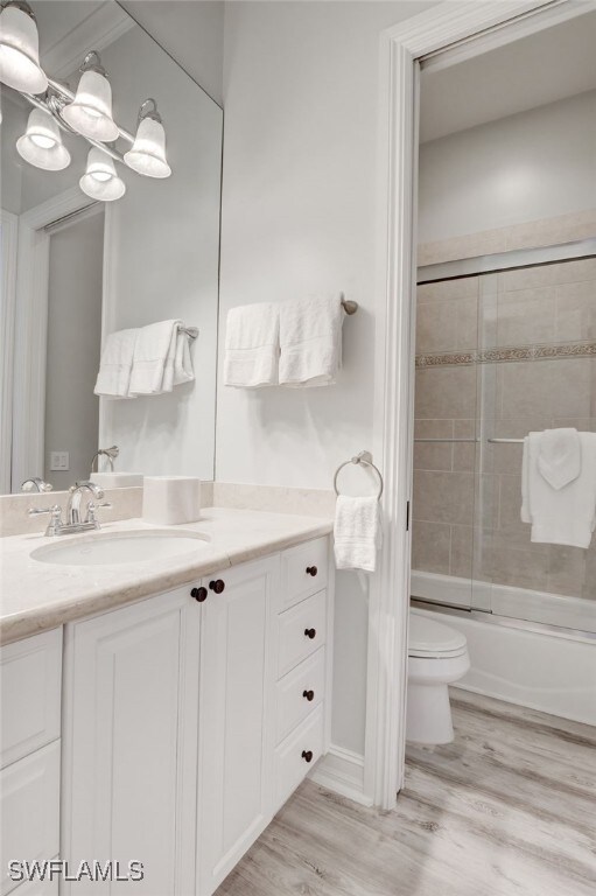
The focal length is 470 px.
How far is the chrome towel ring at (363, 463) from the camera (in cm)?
150.5
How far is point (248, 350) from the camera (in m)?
1.650
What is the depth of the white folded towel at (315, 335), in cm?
152.1
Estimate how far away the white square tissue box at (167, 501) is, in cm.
147.6
